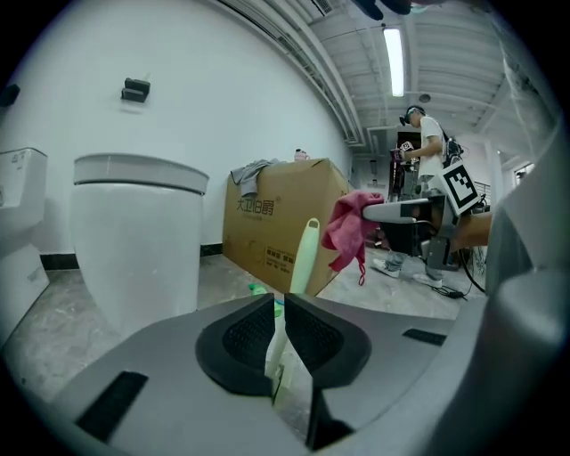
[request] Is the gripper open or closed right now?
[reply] The gripper looks closed, or nearly so, around a pale green handle.
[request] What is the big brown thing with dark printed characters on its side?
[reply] A cardboard box
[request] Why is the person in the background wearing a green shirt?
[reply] The shirt is white, not green.
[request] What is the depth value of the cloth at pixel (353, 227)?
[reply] 0.7 feet
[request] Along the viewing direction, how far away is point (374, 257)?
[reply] 4.9 feet
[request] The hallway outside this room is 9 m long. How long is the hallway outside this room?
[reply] 9 m
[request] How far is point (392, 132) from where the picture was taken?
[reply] 7.0 feet
